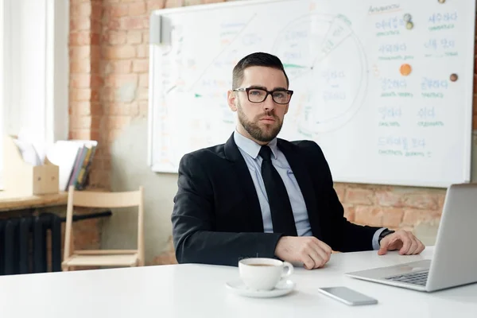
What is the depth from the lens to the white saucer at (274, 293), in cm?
123.6
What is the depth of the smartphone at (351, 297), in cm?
122.2
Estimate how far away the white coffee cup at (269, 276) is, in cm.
122.8
